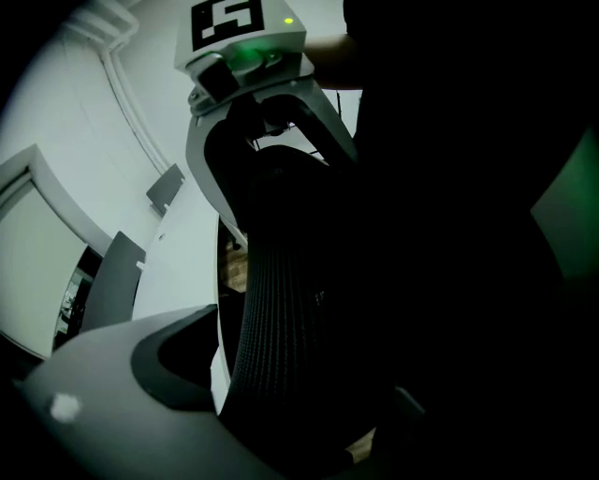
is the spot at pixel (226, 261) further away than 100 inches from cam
no
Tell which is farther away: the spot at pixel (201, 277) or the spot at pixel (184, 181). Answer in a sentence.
The spot at pixel (184, 181), it's more distant.
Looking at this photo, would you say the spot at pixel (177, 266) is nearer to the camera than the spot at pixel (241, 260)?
yes
